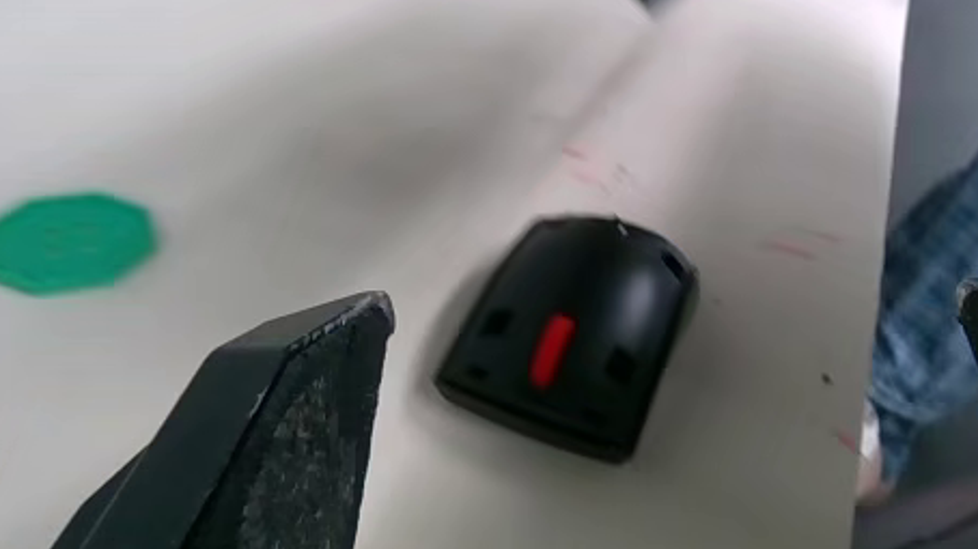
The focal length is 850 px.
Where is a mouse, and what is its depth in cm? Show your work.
Pixel: (561, 349)
Endpoints: (482, 289), (666, 365)
Size in pixels = √((666 - 482)² + (365 - 289)²) = 199 px
True size ≈ 5.5 cm
Depth = focal length · true size / size in pixels = 850 · 5.5 / 199 = 23.5 cm
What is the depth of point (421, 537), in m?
0.196
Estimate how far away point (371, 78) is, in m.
0.383
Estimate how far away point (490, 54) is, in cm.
42.7
